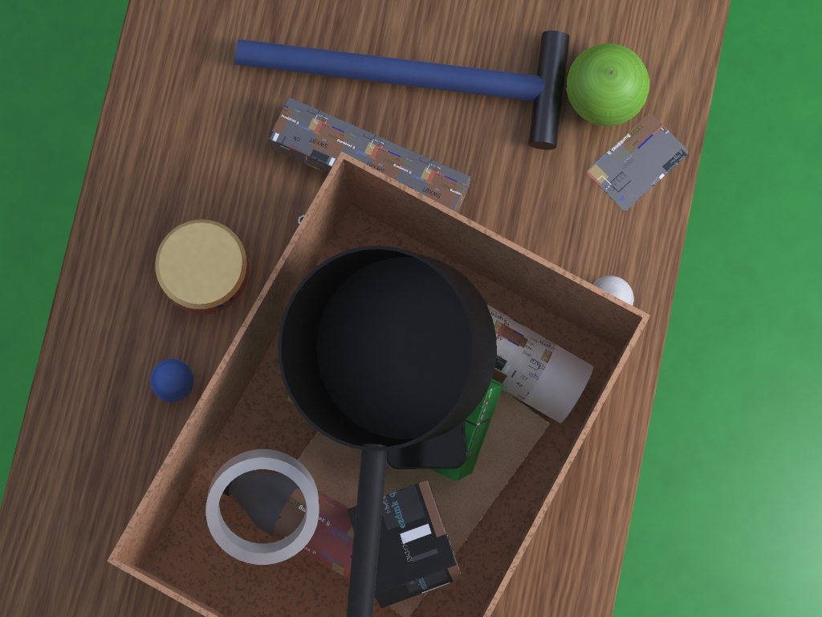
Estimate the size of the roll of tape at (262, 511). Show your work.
Real span ≈ 10.0 cm
Opposite edges: (262, 449), (262, 564)
Span in the image = 564 - 449 = 115 px
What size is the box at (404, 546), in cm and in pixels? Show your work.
Real span ≈ 9.0 cm
Opposite edges: (386, 494), (421, 593)
Span in the image = √((421 - 386)² + (593 - 494)²) = 105 px
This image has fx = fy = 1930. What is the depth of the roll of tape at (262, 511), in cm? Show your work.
Distance from the camera = focal length · real span / span in the image = 1930 · 10.0 / 115 = 167.8 cm
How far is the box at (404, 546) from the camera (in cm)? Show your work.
Distance from the camera = focal length · real span / span in the image = 1930 · 9.0 / 105 = 165.4 cm
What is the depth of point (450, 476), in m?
1.699
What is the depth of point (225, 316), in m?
1.807
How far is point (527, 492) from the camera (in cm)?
177.3
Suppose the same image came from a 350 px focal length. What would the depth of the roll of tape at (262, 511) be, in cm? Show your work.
Distance from the camera = focal length · real span / span in the image = 350 · 10.0 / 115 = 30.4 cm
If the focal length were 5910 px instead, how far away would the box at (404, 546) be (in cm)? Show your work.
Distance from the camera = focal length · real span / span in the image = 5910 · 9.0 / 105 = 506.6 cm
